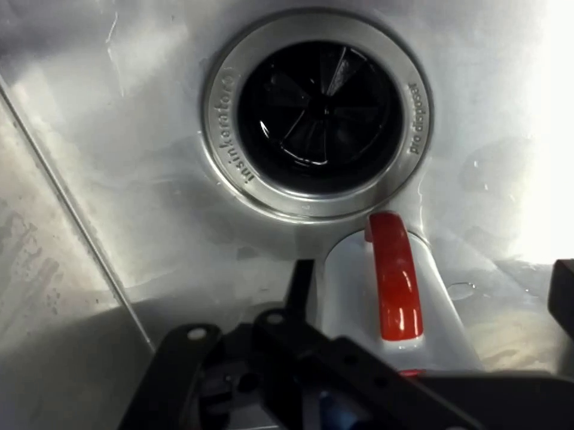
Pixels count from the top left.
Q: Could you tell me the width of the red handle? [inches] Digits only.
A: 0.6
Q: At what distance from the camera does the drain appear? [inches] Digits only.
A: 9.6
Q: How far apart, point to point, are the red handle seen at (398,281) and the drain seen at (320,113)? [inches] Digits only.
A: 4.5
